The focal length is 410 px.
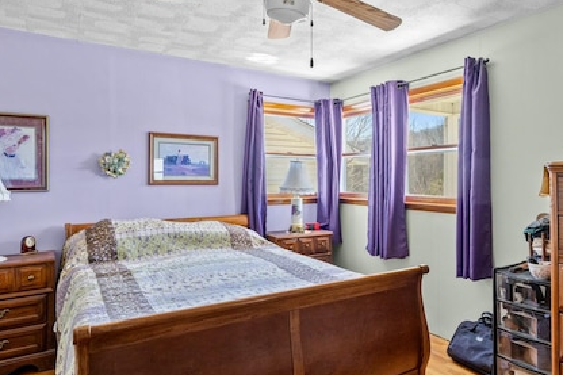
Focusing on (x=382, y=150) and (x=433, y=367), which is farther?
(x=382, y=150)

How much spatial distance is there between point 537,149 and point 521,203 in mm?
387

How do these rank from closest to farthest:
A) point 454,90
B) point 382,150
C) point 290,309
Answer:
point 290,309 → point 454,90 → point 382,150

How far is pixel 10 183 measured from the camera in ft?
11.1

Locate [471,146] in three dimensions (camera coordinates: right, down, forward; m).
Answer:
(1.41, -0.30, 2.86)

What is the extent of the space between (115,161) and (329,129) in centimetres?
213

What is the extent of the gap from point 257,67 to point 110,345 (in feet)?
10.4

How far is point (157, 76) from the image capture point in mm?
3871

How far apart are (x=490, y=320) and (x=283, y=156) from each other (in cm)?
268

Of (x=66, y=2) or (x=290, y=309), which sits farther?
(x=66, y=2)

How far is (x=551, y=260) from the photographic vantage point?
1.98 metres

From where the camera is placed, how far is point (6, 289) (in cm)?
307

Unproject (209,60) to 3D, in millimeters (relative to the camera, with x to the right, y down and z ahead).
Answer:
(-671, -1220, 3989)

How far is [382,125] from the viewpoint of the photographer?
3.75 m

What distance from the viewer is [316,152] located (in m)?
4.72

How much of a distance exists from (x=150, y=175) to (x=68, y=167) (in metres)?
0.63

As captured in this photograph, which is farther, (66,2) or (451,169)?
(451,169)

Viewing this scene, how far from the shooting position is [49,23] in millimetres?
3184

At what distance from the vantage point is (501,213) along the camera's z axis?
2.79 meters

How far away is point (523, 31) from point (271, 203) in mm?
2863

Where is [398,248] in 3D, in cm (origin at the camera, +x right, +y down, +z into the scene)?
(108, 56, 365)

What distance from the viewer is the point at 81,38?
350cm

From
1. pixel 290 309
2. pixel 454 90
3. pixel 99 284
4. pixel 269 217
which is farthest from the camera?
pixel 269 217
